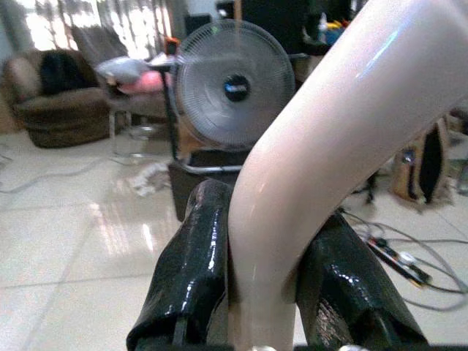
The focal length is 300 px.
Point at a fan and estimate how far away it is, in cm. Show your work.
Position in the image: (235, 84)
Endpoints: (189, 129), (267, 32)
Size in pixels = √((267 − 189)² + (129 − 32)²) = 124 px
Actual size ≈ 41.1 cm
Depth = focal length × actual size / size in pixels = 300 × 41.1 / 124 = 99.4 cm
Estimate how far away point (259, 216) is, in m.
0.06
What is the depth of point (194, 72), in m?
0.96
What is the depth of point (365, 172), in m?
0.06
